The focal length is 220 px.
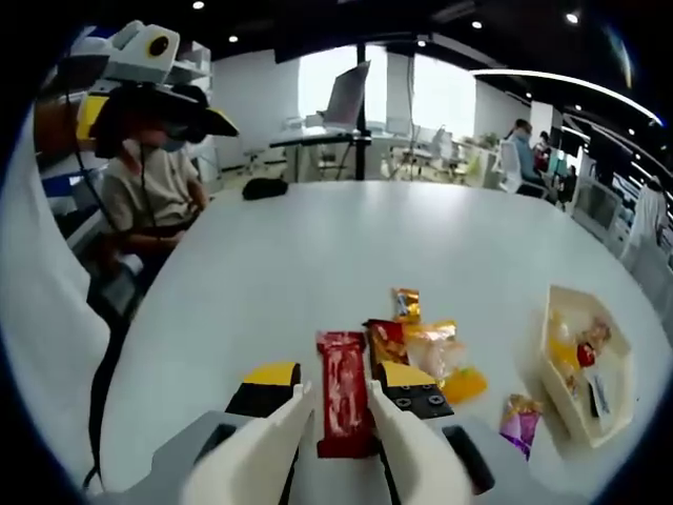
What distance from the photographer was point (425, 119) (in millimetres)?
3842

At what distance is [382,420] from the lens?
70mm

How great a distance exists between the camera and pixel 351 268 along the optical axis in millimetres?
243

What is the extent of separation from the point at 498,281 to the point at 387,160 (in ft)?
6.674

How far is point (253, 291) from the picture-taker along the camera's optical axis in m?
0.210

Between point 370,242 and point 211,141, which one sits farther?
point 211,141

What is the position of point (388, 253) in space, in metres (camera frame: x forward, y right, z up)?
(0.269, 0.059, 0.009)

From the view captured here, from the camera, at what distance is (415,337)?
6.24 inches

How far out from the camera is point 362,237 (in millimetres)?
297

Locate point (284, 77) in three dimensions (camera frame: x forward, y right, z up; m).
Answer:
(2.939, -1.016, 3.330)

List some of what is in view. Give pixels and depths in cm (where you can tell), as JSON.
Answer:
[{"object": "white table", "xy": [315, 263], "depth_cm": 24.9}, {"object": "tray", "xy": [549, 358]}, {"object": "red snack packet", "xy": [342, 395], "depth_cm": 12.1}, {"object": "seated person", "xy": [159, 189], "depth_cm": 60.7}]

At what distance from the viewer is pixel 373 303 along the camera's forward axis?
20.2 centimetres

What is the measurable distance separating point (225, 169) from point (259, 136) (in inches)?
36.55

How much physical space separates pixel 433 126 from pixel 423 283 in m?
5.132

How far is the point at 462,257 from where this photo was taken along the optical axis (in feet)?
0.871

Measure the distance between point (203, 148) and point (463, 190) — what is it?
358.0cm

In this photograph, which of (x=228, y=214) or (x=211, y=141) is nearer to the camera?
(x=228, y=214)

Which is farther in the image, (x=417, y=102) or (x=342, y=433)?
(x=417, y=102)
